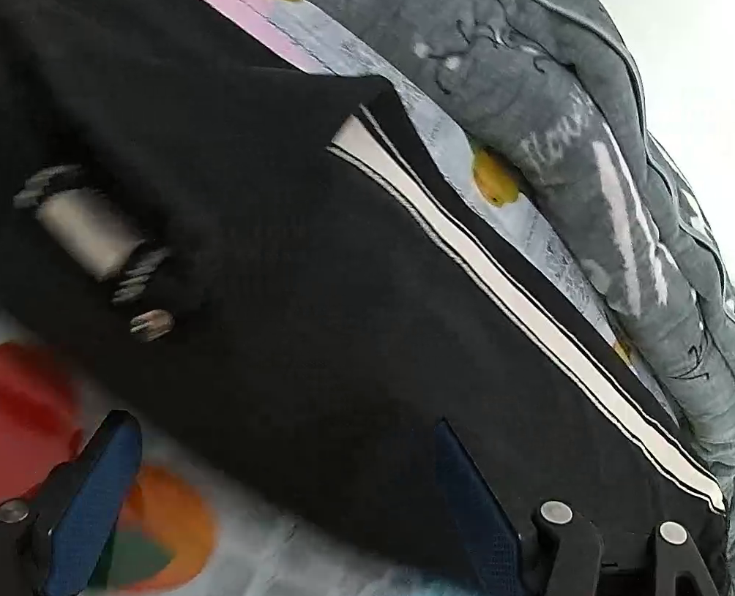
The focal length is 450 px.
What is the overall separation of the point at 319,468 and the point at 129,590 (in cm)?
6.6

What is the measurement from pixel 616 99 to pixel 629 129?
3.0cm

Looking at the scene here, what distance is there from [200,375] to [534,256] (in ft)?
1.048

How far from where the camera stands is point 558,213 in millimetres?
383

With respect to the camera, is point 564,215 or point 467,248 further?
point 564,215

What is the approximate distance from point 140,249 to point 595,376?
34.9 centimetres

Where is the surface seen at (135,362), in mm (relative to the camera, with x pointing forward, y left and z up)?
(107, 60, -17)

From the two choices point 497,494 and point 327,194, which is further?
point 327,194

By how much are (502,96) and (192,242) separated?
1.069 ft

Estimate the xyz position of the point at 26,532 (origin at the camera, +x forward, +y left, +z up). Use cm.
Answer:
(5.3, 5.6, -4.1)

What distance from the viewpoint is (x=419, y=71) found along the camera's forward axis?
35.1cm

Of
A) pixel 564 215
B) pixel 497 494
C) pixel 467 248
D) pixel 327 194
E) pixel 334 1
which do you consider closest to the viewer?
pixel 497 494

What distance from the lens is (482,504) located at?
0.286ft

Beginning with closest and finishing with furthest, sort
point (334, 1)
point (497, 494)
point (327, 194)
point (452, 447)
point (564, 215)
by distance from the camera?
point (497, 494) < point (452, 447) < point (327, 194) < point (334, 1) < point (564, 215)

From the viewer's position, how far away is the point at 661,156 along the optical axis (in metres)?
0.413

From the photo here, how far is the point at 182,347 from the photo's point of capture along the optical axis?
11.6 cm

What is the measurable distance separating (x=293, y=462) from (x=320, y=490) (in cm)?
1.2

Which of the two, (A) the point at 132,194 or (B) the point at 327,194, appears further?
(B) the point at 327,194

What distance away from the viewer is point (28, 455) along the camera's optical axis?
79mm

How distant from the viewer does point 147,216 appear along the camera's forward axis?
0.102m

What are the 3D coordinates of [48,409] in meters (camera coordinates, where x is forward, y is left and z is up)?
(0.089, 0.077, -0.028)

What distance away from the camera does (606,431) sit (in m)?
0.310

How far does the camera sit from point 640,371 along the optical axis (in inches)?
18.06
